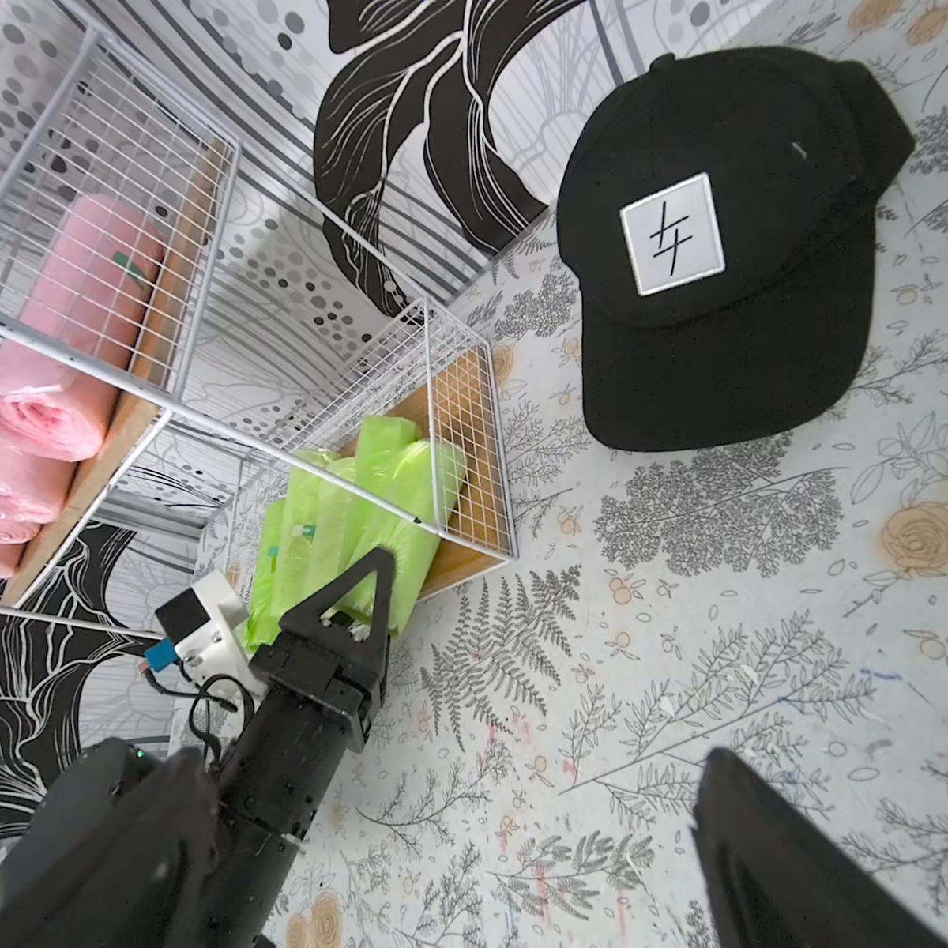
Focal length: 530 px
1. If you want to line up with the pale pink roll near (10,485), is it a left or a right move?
left
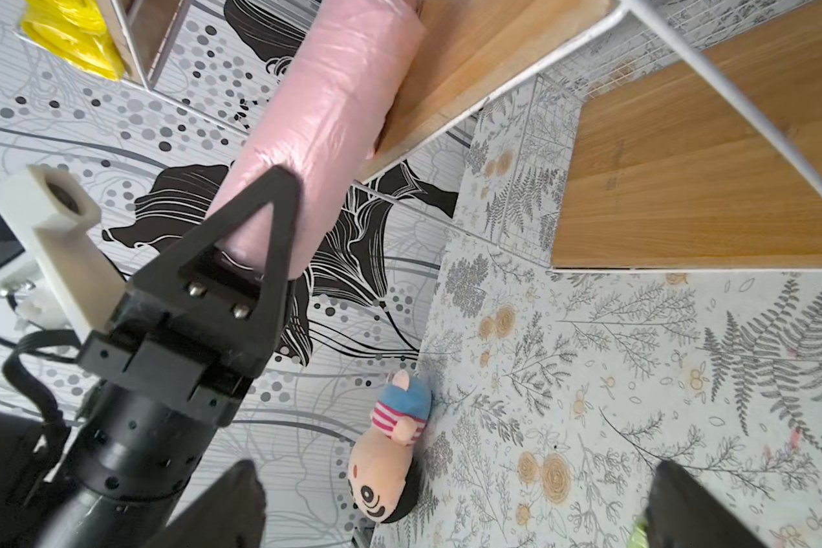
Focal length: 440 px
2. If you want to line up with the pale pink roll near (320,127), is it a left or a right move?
left
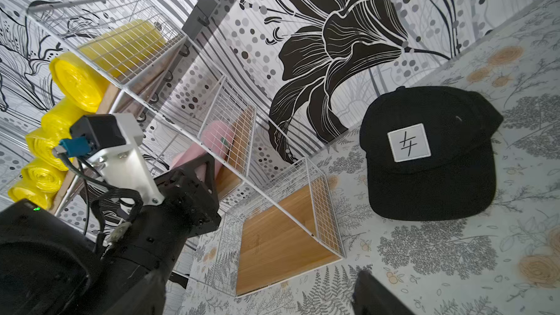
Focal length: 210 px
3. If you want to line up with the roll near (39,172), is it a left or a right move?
left
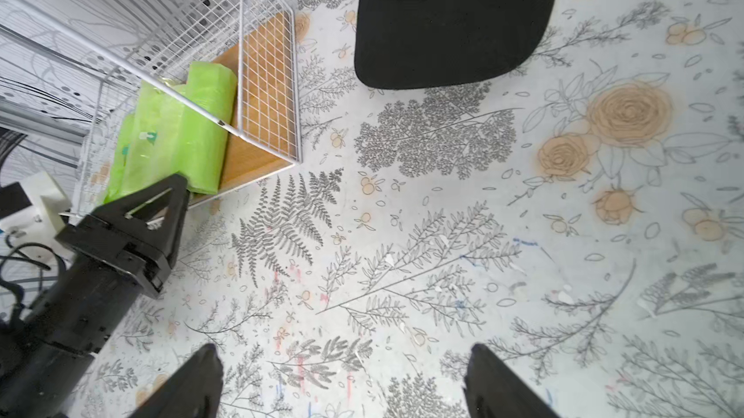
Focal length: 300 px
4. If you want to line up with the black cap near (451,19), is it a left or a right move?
right
